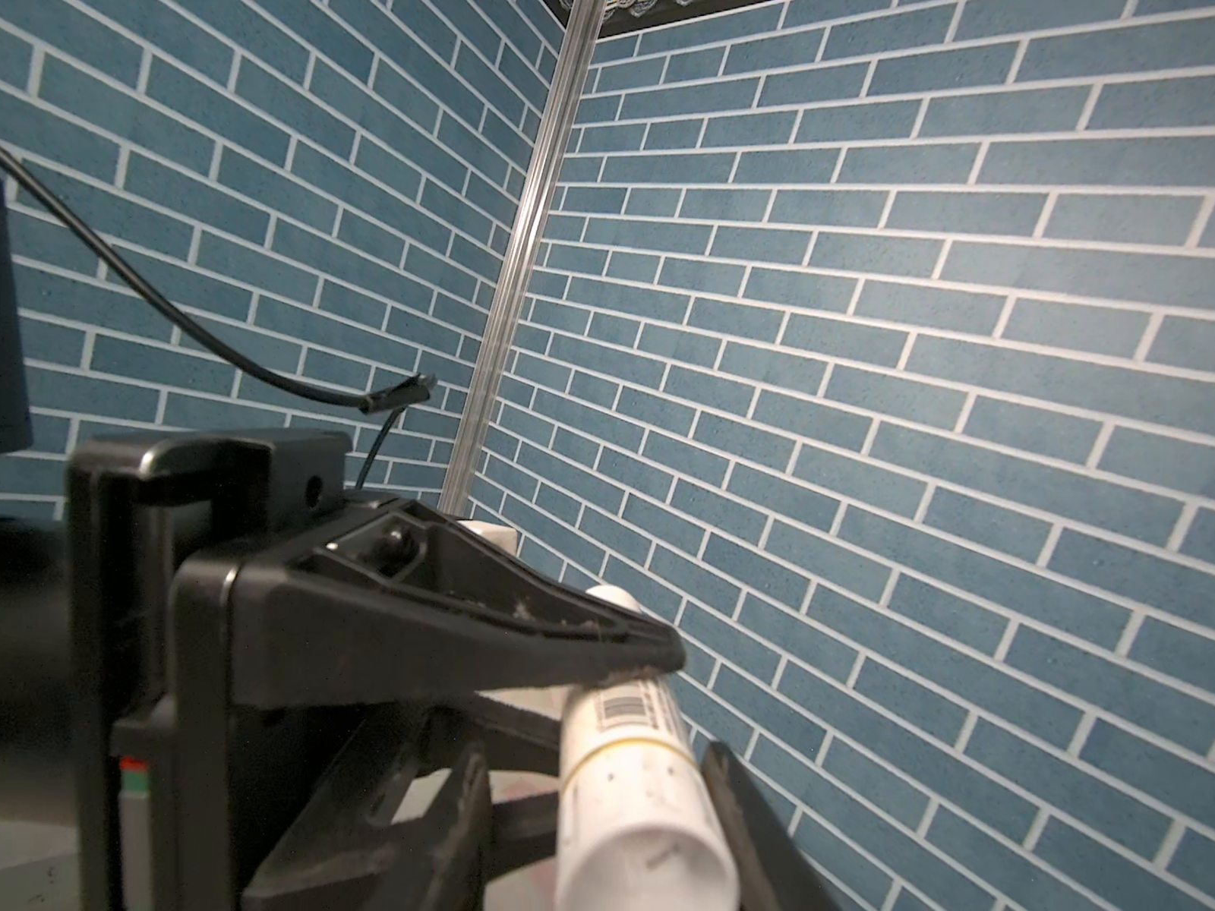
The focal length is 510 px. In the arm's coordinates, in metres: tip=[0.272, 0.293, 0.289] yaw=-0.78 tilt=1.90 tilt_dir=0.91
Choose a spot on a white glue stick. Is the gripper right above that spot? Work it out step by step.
White glue stick: pixel (645, 855)
Where the gripper would land: (583, 771)
Gap right in the image ≈ 0.006 m
Gap up in the image ≈ -0.023 m
Image right, in the arm's axes = (cos(yaw), sin(yaw)) = (cos(-0.78), sin(-0.78)) = (0.711, -0.703)
Image up, in the arm's axes = (-sin(yaw), cos(yaw)) = (0.703, 0.711)
Move = gap right × image right + gap up × image up = 0.006 × (0.711, -0.703) + (-0.023) × (0.703, 0.711) = (-0.012, -0.021) m
New position = tip + move = (0.272, 0.293) + (-0.012, -0.021) = (0.260, 0.272) m
Length of the move = √((-0.012)² + (-0.021)²) = 0.024 m
Lined up (within 0.02 m)? 0.024 ≥ 0.02, so no
